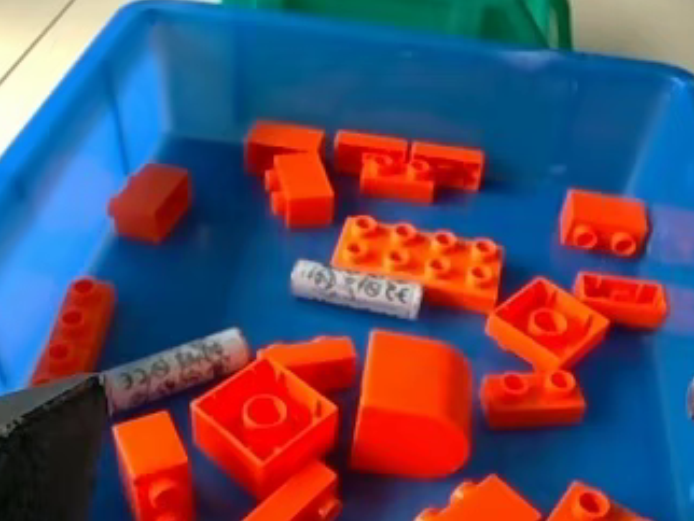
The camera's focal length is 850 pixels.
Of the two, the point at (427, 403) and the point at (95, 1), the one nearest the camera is the point at (427, 403).
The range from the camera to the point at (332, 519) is 222mm.
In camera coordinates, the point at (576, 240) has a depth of 328mm.
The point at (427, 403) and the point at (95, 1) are 353mm apart.
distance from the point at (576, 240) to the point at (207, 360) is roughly 154mm
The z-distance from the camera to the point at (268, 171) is 334mm.
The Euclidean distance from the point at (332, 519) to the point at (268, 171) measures 155mm.
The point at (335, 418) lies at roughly 231mm from the camera.
